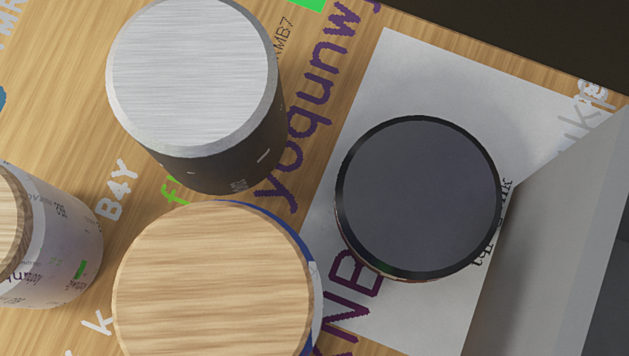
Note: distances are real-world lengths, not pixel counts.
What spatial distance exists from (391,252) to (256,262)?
0.122m

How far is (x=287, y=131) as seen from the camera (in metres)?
0.445

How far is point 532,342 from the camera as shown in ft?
0.967

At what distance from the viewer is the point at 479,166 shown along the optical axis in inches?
16.33

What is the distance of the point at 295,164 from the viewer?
0.452m

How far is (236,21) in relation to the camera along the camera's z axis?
0.351 m

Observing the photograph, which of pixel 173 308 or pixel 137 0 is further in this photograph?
pixel 137 0

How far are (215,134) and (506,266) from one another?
15.4 centimetres

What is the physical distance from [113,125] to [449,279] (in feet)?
0.666

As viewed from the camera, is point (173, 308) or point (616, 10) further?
point (616, 10)

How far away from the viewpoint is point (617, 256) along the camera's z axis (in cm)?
43.8

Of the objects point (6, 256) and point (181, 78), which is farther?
point (181, 78)

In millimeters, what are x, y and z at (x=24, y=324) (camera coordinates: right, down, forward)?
(-154, 78, 438)

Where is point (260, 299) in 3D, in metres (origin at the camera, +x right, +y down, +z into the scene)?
(-0.020, 0.044, 0.299)

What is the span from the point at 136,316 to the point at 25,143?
19.6 centimetres

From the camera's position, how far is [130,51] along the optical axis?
349mm

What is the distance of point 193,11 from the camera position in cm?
35.2
